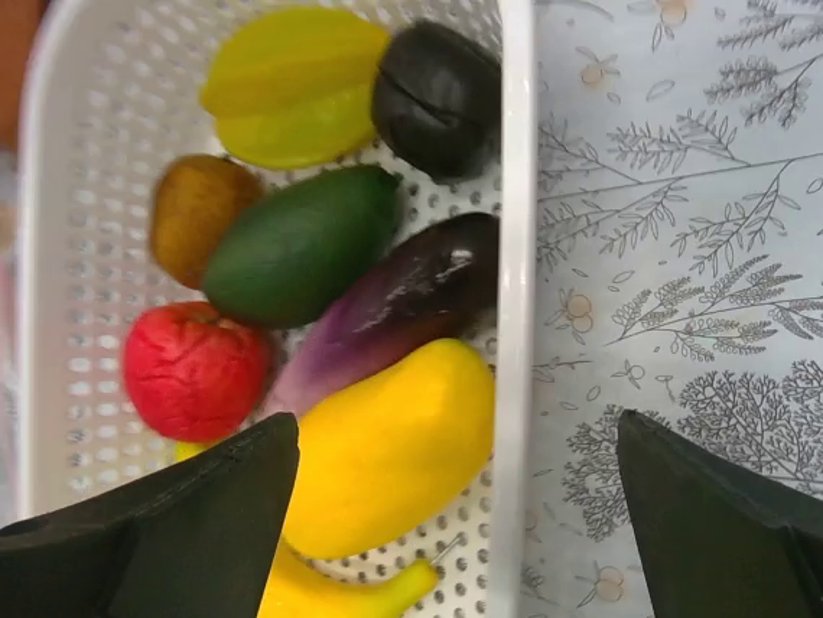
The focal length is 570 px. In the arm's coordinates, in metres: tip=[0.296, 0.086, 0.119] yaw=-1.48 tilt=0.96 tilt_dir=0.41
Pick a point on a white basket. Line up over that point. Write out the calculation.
White basket: at (120, 65)
Spot straight below the gripper: (560, 401)
Offset right in the picture: about -0.190 m
Offset up in the picture: about 0.155 m
Picture right, in the arm's axes = (cos(yaw), sin(yaw)) = (cos(-1.48), sin(-1.48)) = (0.091, -0.996)
Picture up, in the arm's axes = (-sin(yaw), cos(yaw)) = (0.996, 0.091)
Move = offset right * picture right + offset up * picture up = -0.190 * (0.091, -0.996) + 0.155 * (0.996, 0.091) = (0.137, 0.203) m
New position = tip + move = (0.296, 0.086) + (0.137, 0.203) = (0.433, 0.289) m
Length of the move = sqrt(0.137^2 + 0.203^2) = 0.245 m
Lined up already (within 0.02 m)? 0.245 >= 0.02, so no
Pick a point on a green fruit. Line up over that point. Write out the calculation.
Green fruit: at (312, 237)
Spot straight below the gripper: (560, 401)
Offset right in the picture: about -0.089 m
Offset up in the picture: about 0.068 m
Picture right, in the arm's axes = (cos(yaw), sin(yaw)) = (cos(-1.48), sin(-1.48)) = (0.091, -0.996)
Picture up, in the arm's axes = (-sin(yaw), cos(yaw)) = (0.996, 0.091)
Move = offset right * picture right + offset up * picture up = -0.089 * (0.091, -0.996) + 0.068 * (0.996, 0.091) = (0.060, 0.095) m
New position = tip + move = (0.296, 0.086) + (0.060, 0.095) = (0.356, 0.181) m
Length of the move = sqrt(0.060^2 + 0.095^2) = 0.112 m
Lined up already (within 0.02 m)? 0.112 >= 0.02, so no
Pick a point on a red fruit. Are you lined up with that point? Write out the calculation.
Red fruit: at (197, 367)
Spot straight below the gripper: (560, 401)
Offset right in the picture: about -0.148 m
Offset up in the picture: about 0.015 m
Picture right, in the arm's axes = (cos(yaw), sin(yaw)) = (cos(-1.48), sin(-1.48)) = (0.091, -0.996)
Picture up, in the arm's axes = (-sin(yaw), cos(yaw)) = (0.996, 0.091)
Move = offset right * picture right + offset up * picture up = -0.148 * (0.091, -0.996) + 0.015 * (0.996, 0.091) = (0.001, 0.149) m
New position = tip + move = (0.296, 0.086) + (0.001, 0.149) = (0.297, 0.235) m
Length of the move = sqrt(0.001^2 + 0.149^2) = 0.149 m
Lined up (within 0.02 m)? 0.149 >= 0.02, so no
